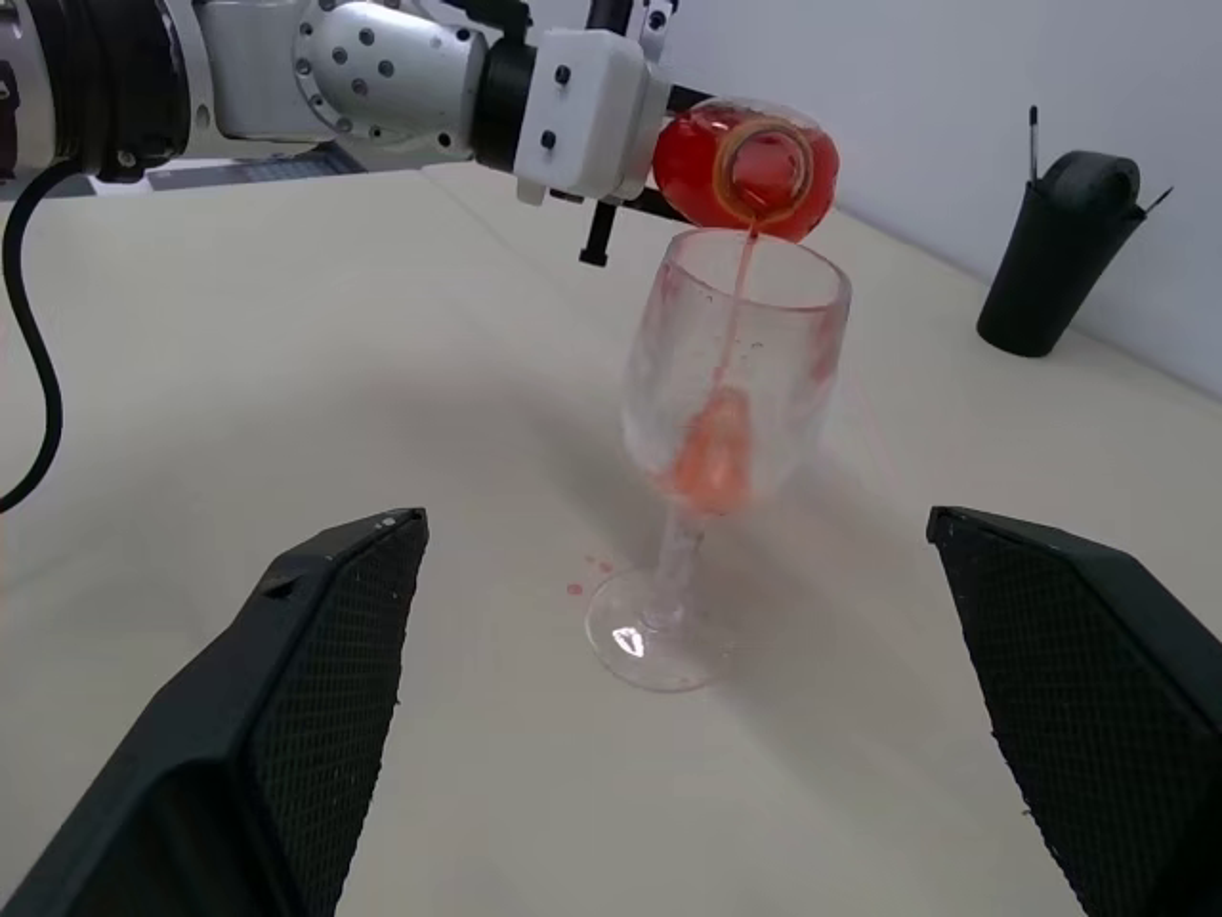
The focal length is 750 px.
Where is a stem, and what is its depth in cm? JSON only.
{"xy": [669, 610], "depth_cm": 32.4}
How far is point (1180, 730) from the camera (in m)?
0.060
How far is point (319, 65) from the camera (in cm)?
27.4
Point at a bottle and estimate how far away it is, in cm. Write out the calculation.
Location: (753, 167)
Opposite edges: (656, 152), (835, 182)
Span in the image = √((835 - 656)² + (182 - 152)²) = 181 px
True span ≈ 6.5 cm
Depth = focal length · true span / span in the image = 750 · 6.5 / 181 = 26.9 cm
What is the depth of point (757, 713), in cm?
31.0
